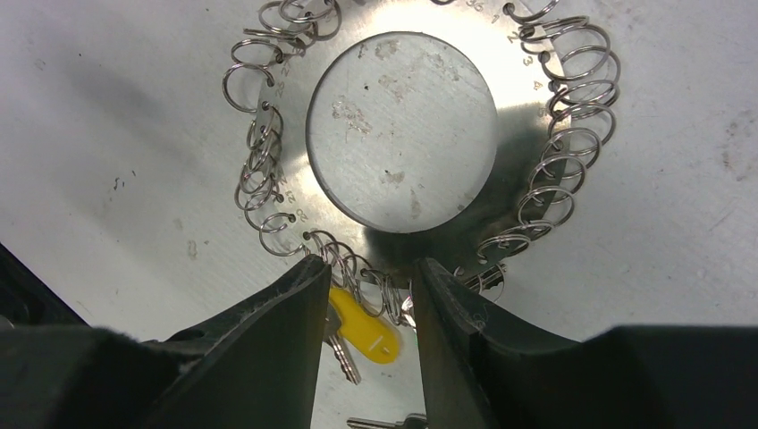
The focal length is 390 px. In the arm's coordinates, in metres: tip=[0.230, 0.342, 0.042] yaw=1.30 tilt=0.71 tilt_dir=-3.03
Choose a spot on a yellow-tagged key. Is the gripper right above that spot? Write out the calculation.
Yellow-tagged key: pixel (364, 330)
Spot straight below the gripper: (392, 236)
Offset right in the picture ≈ -0.013 m
Offset up in the picture ≈ -0.049 m
Picture right, in the arm's axes = (cos(yaw), sin(yaw)) = (cos(1.30), sin(1.30)) = (0.267, 0.964)
Picture up, in the arm's axes = (-sin(yaw), cos(yaw)) = (-0.964, 0.267)
Move = offset right × picture right + offset up × picture up = -0.013 × (0.267, 0.964) + (-0.049) × (-0.964, 0.267) = (0.044, -0.026) m
New position = tip + move = (0.230, 0.342) + (0.044, -0.026) = (0.274, 0.316) m
Distance to move = √(0.044² + (-0.026)²) = 0.051 m
Lined up (within 0.02 m)? 0.051 ≥ 0.02, so no
